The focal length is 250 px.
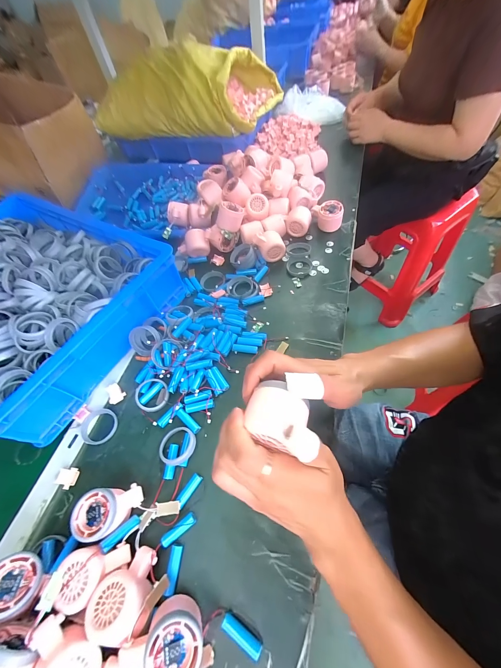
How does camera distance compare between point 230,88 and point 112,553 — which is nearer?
point 112,553

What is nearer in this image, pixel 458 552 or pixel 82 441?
pixel 458 552

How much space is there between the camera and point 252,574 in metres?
0.323

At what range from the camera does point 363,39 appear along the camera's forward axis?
1118 millimetres

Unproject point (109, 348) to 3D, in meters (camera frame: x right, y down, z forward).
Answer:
(-0.278, 0.028, 0.500)

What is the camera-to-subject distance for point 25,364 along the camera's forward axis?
43.3cm

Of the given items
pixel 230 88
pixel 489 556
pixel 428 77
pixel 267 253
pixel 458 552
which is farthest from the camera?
pixel 230 88

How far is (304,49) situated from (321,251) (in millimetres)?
1260

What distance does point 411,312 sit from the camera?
131.8 centimetres

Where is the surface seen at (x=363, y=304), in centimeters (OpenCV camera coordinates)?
(57.6, -14.9, 129.6)

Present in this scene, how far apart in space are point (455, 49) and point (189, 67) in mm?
722

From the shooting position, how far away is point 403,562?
350 millimetres

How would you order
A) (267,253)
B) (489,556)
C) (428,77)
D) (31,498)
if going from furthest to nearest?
(428,77)
(267,253)
(31,498)
(489,556)

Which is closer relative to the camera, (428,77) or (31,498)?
(31,498)

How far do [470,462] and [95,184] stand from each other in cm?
110.7

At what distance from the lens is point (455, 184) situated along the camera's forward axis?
821mm

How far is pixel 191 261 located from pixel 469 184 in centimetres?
94.7

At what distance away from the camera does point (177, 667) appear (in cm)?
25.8

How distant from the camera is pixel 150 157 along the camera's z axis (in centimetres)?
97.4

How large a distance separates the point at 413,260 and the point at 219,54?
1.004m

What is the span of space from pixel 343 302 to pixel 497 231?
5.204 ft

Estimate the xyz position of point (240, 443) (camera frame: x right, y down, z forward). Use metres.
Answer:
(-0.008, 0.088, 0.205)

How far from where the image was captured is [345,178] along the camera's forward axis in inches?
33.36
